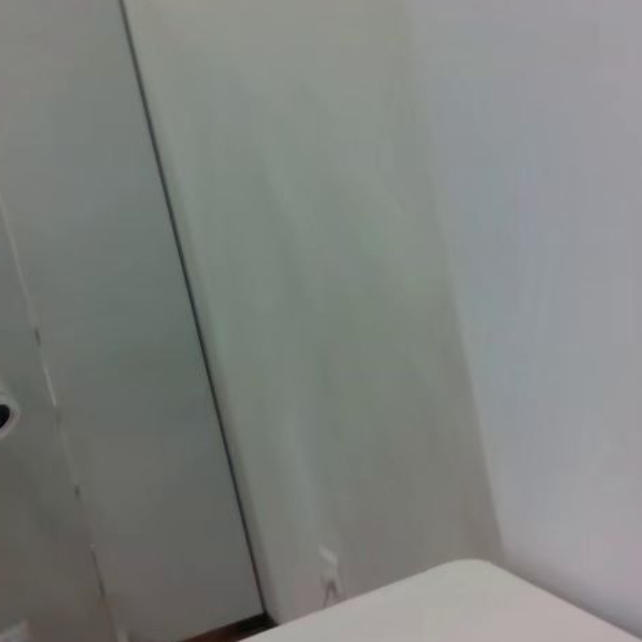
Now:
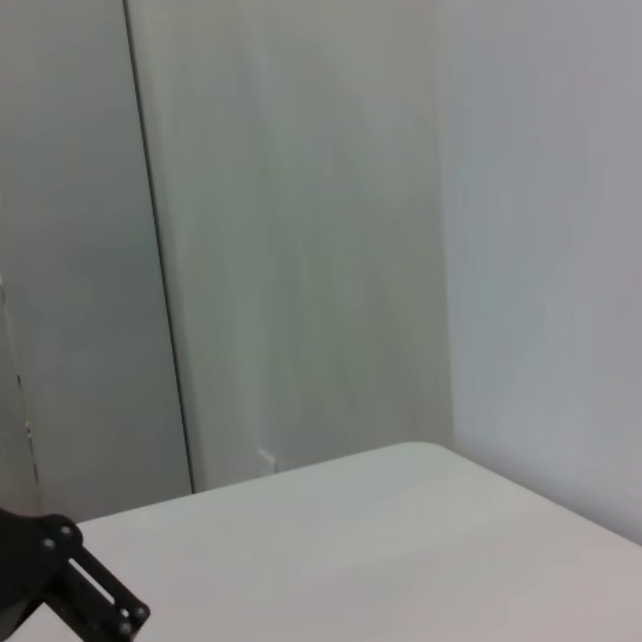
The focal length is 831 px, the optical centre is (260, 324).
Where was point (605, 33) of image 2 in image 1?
[579, 169]
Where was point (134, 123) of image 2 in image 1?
[169, 237]
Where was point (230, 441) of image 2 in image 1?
[291, 541]
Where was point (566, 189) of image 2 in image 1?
[566, 311]
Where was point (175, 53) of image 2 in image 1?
[201, 171]
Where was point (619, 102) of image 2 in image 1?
[601, 232]
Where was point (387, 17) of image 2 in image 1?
[391, 132]
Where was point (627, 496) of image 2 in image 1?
out of view
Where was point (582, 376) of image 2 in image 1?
[608, 490]
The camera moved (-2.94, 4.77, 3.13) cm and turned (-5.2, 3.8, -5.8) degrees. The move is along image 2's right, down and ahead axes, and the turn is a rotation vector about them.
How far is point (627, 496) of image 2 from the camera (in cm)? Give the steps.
In image 1: out of view, so can't triangulate
Depth by eye ≈ 56.0 cm
